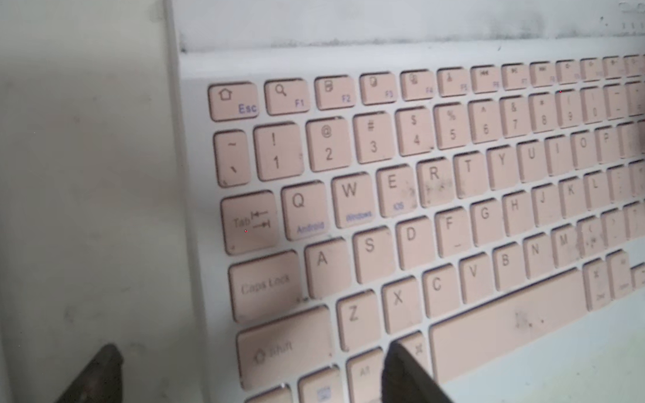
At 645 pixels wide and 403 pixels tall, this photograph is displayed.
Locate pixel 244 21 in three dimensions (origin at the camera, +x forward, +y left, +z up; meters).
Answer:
(0.100, 0.021, 0.046)

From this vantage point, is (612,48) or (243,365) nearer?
(243,365)

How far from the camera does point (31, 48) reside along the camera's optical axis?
0.07 m

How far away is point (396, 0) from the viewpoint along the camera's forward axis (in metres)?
0.13

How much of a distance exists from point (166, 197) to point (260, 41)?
47 millimetres

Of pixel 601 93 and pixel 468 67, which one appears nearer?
pixel 468 67

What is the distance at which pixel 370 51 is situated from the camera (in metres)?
0.12

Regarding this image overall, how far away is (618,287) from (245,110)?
184 millimetres

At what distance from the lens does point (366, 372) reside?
131 mm

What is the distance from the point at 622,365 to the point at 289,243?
172mm

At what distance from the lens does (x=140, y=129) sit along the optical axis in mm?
89

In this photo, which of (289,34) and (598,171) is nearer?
(289,34)

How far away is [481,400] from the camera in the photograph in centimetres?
16.0

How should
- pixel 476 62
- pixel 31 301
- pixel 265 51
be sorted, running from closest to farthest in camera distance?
1. pixel 31 301
2. pixel 265 51
3. pixel 476 62

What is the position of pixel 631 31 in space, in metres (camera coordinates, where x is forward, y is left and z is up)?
(0.202, -0.140, 0.075)

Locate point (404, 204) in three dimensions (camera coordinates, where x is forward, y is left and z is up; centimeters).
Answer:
(13.4, -2.5, 0.0)

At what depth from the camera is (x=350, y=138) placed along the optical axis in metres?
0.12

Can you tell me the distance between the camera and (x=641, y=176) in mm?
210

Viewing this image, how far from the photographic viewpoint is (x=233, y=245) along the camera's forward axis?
104mm

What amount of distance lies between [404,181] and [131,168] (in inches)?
3.30

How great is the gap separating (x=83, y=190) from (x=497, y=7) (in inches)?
6.01

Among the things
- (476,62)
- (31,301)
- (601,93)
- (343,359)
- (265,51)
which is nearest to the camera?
(31,301)

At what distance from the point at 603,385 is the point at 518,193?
0.09 metres
